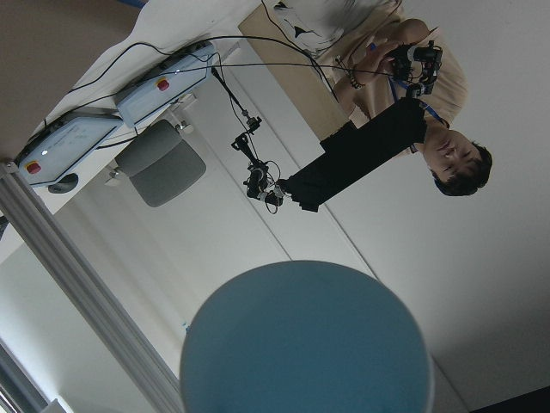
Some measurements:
**Quick one: the spot at x=519, y=100 or the spot at x=327, y=104, which is farther out from the camera?**
The spot at x=519, y=100

**the camera and the spot at x=508, y=235 less than 500 centimetres apart? True or false?**
True

**Measured from the camera, is the spot at x=519, y=183 farther than the spot at x=194, y=61? True or false?**
True

**Say the depth of the spot at x=25, y=52. Round it.**
About 47 centimetres

**Tell me how far it is between the spot at x=519, y=183 and the spot at x=194, y=61. Round it.**
About 194 centimetres

